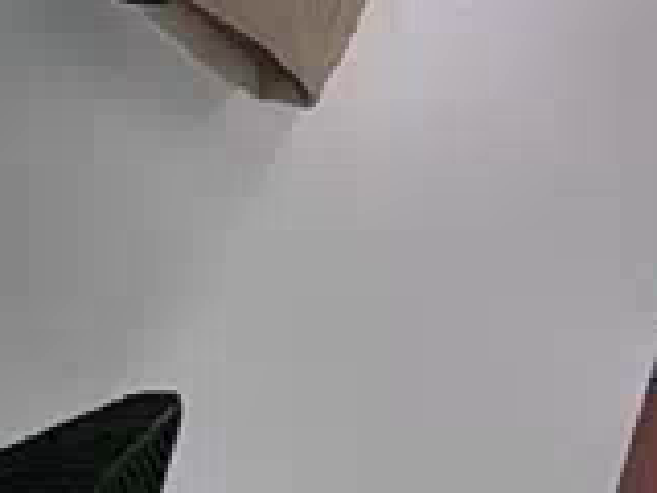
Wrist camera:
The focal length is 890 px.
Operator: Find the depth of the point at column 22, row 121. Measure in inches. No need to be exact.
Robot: 11 inches.
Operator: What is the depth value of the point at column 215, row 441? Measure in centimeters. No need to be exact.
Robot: 34 centimeters.
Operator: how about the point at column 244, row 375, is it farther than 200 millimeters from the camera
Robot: Yep.
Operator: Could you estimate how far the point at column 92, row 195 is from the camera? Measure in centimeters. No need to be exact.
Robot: 30 centimeters.
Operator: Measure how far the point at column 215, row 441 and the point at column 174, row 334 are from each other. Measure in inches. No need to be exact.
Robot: 2 inches.
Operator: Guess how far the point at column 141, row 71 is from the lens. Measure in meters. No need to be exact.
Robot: 0.31 meters.
